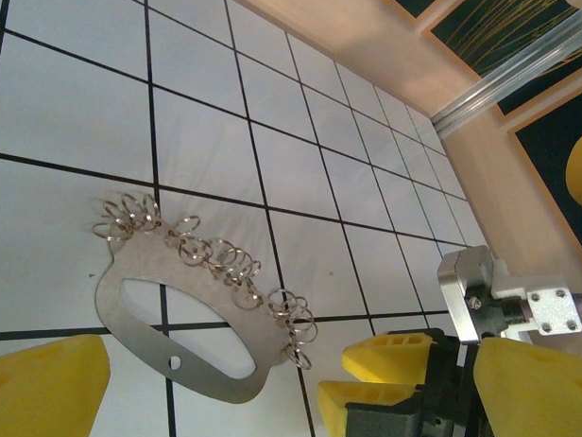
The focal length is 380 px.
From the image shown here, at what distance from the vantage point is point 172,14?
1.214ft

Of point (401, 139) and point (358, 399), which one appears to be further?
point (401, 139)

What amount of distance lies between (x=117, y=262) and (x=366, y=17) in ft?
1.702

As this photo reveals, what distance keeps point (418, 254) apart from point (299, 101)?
0.788 ft

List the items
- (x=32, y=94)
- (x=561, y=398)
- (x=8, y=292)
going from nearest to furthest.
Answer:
1. (x=561, y=398)
2. (x=8, y=292)
3. (x=32, y=94)

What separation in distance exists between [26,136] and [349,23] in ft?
1.594

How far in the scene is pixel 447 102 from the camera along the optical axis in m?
0.793

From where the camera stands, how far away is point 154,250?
240mm

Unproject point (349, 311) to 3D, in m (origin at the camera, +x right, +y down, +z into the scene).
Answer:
(0.053, 0.084, 0.338)

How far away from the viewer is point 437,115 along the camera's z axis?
81.9 centimetres

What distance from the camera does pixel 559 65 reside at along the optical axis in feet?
2.248

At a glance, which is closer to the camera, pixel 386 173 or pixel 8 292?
pixel 8 292

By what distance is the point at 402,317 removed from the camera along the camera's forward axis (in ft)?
1.271

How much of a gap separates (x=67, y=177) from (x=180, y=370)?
0.445 ft

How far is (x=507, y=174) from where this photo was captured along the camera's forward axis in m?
0.728

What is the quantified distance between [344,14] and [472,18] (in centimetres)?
22.9

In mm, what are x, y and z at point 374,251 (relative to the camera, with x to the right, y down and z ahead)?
(92, 36, 411)

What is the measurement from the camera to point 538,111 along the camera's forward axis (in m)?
0.703

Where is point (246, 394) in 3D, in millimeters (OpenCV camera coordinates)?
(-29, 112, 237)

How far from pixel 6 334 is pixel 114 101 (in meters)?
0.175

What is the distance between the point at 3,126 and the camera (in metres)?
0.215

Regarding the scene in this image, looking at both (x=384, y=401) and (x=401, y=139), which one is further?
(x=401, y=139)

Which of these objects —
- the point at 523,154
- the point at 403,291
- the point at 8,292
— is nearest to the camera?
the point at 8,292
